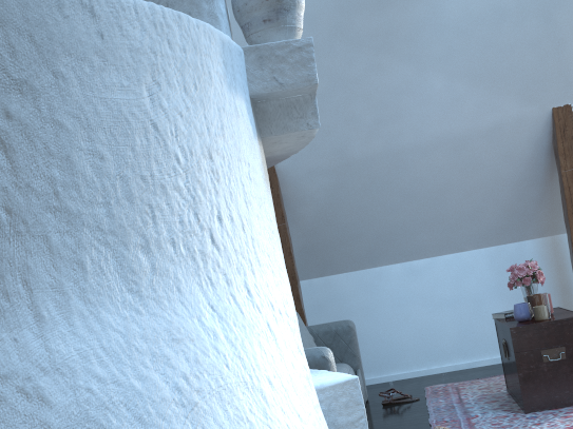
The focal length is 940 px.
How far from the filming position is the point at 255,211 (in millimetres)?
2290

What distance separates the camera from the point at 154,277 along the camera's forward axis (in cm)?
180

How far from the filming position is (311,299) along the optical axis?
306 inches

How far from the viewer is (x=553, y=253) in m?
7.56

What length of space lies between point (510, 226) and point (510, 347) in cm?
229

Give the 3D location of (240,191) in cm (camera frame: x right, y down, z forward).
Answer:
(-11, -5, 220)

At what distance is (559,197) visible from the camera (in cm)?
734

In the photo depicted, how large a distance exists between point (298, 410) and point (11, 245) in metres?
0.75

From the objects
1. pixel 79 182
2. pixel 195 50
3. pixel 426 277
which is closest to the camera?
pixel 79 182

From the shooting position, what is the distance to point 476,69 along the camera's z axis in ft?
21.8

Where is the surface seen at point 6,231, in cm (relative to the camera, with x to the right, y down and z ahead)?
(-48, 3, 160)

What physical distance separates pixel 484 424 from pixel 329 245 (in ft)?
9.09

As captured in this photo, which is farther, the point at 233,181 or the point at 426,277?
the point at 426,277

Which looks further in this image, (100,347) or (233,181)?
(233,181)

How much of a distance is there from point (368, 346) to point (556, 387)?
8.83 ft

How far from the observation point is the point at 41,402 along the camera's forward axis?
58.2 inches

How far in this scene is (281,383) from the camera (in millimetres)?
2016

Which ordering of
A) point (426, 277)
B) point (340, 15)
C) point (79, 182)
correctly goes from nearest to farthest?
point (79, 182)
point (340, 15)
point (426, 277)

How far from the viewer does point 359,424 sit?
107 inches

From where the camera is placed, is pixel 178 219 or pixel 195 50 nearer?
pixel 178 219

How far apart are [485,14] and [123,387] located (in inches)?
210

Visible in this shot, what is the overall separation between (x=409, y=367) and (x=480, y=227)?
4.22ft

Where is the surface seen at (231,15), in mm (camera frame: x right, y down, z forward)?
(-367, -1328, 6365)
